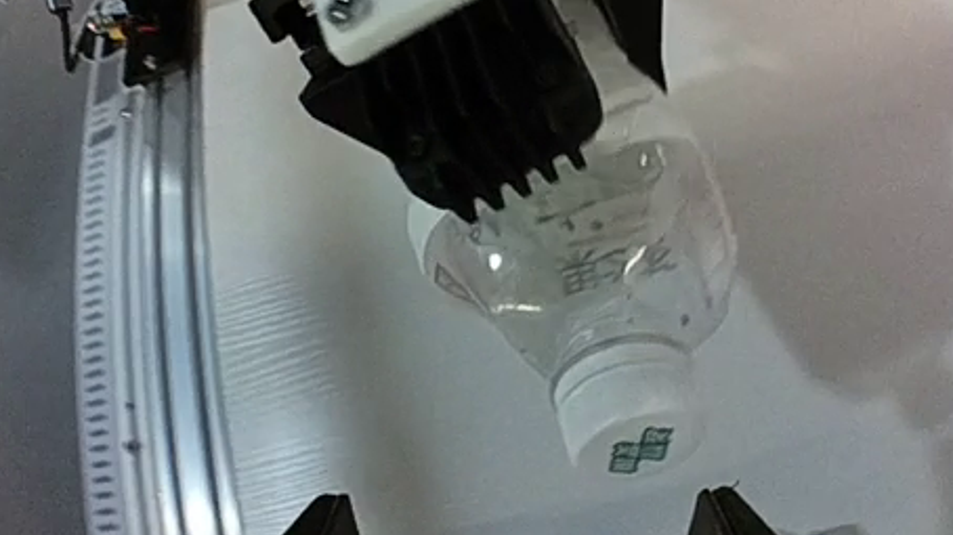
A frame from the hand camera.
Splitting the photo down the middle, which half would be safe to throw away if the white cap seen at 626,401 is needed, right or left?
A) right
B) left
B
The white cap seen at 626,401 should sit in the middle of the final image. Trimming is not allowed, only adding canvas: which side, right or left?
A) left
B) right
B
